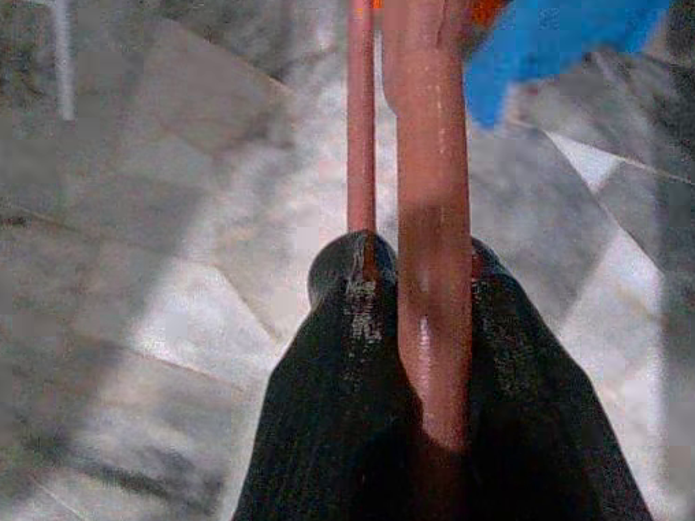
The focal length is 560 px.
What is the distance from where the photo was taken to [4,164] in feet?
2.90

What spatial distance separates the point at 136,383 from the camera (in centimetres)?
74.0

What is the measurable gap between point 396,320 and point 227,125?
0.93 meters

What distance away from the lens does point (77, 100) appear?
95.1cm

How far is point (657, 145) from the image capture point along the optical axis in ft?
3.10

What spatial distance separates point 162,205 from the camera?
34.06 inches

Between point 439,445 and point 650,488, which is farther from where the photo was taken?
point 650,488

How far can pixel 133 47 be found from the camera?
40.31 inches

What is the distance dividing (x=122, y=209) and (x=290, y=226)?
0.26 meters

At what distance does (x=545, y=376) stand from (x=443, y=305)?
0.01 metres

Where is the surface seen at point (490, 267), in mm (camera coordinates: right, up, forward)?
(21, -1, 80)

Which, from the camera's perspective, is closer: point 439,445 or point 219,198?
point 439,445

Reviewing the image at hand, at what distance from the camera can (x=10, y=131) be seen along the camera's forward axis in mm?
913

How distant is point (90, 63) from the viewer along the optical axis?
1.00 meters

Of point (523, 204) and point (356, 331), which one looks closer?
point (356, 331)

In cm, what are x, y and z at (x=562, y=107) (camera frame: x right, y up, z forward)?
(38.7, 27.5, 98.1)

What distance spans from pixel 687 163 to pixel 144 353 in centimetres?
91.9

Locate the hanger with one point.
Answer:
(420, 125)
